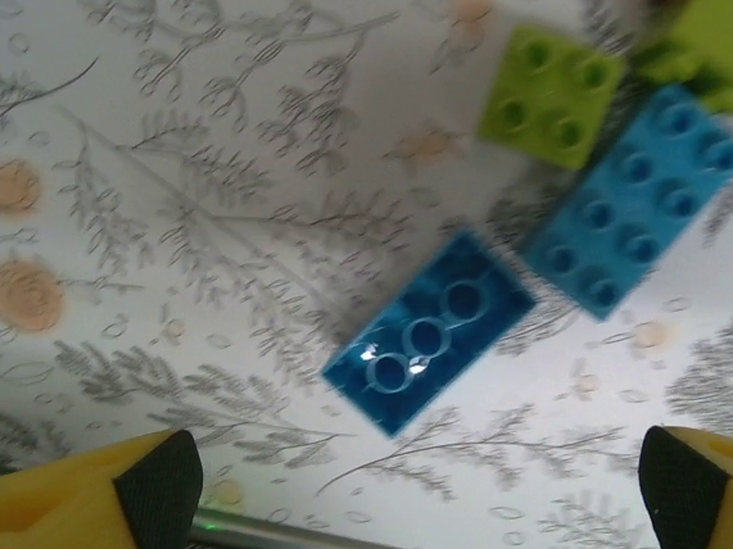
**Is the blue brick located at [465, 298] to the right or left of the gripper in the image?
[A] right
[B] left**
[A]

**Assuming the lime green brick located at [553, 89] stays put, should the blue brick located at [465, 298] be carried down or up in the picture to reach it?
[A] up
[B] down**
[A]

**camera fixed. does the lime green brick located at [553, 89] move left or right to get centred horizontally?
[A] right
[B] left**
[B]

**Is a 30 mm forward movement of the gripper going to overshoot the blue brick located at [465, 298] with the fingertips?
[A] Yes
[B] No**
[B]

